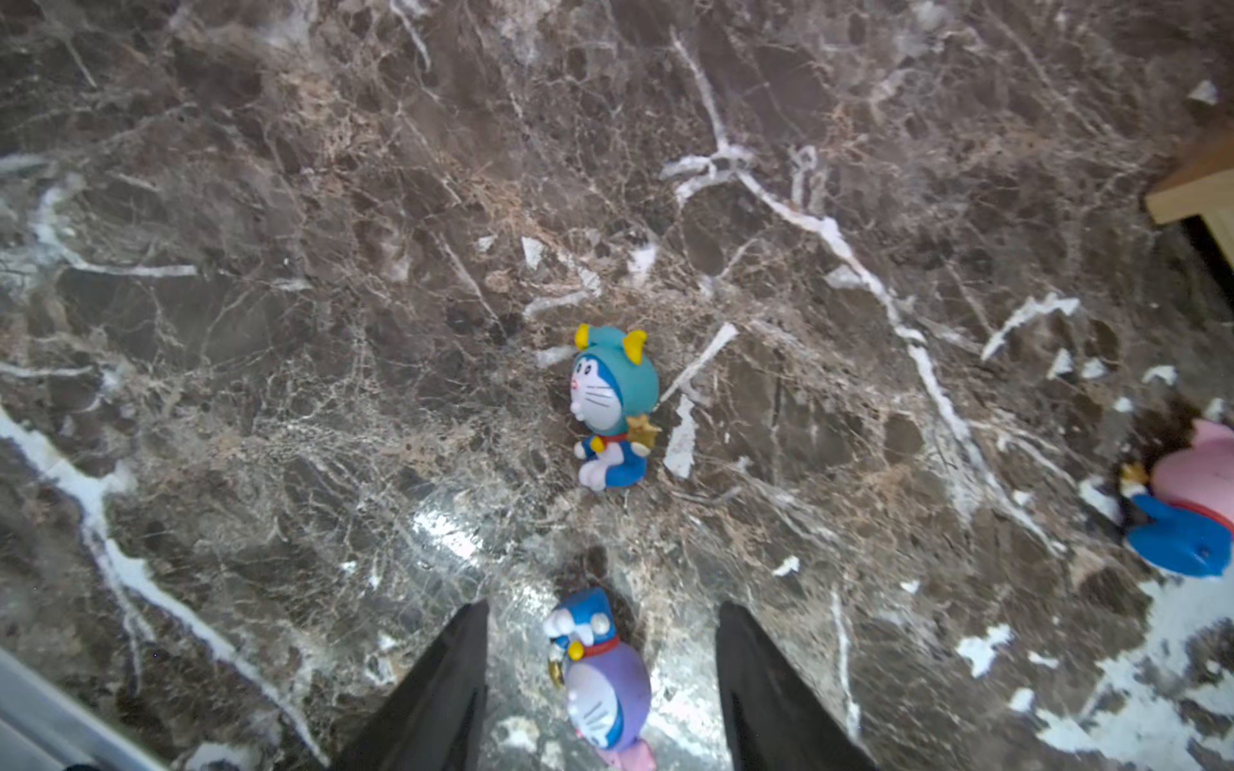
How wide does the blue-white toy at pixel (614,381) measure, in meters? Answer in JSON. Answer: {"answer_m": 0.026}
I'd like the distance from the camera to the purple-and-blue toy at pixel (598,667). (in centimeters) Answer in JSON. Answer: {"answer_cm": 13.4}
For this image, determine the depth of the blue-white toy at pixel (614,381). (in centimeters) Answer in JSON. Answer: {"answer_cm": 12.9}
